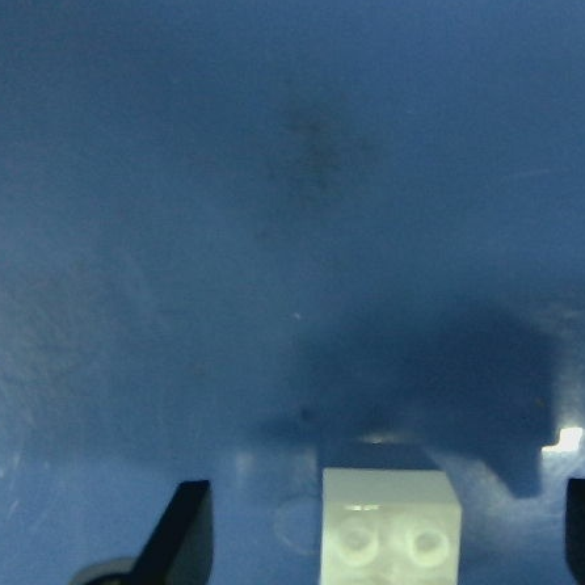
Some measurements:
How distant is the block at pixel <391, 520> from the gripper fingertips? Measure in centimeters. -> 0.8 cm away.
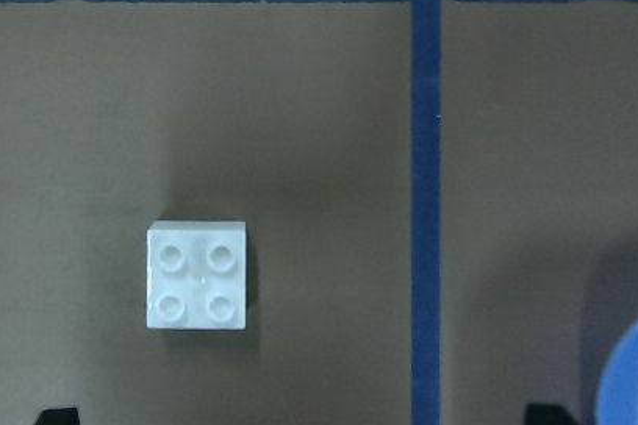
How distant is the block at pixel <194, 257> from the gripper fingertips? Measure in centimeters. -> 8.7 cm away.
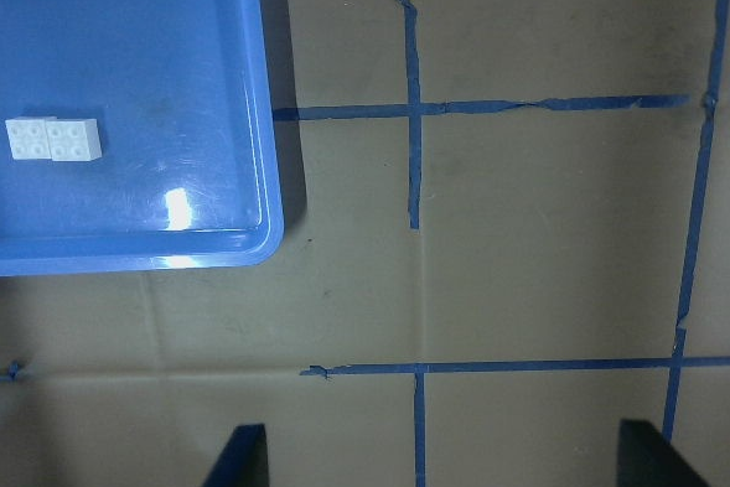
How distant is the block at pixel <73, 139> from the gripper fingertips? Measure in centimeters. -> 42.8 cm away.
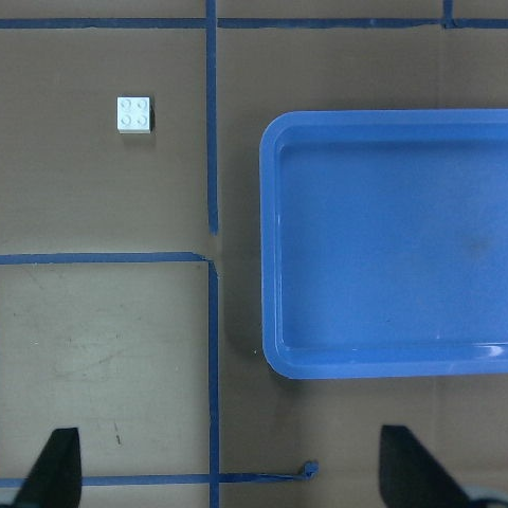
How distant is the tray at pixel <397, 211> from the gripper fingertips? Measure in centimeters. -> 42.4 cm away.
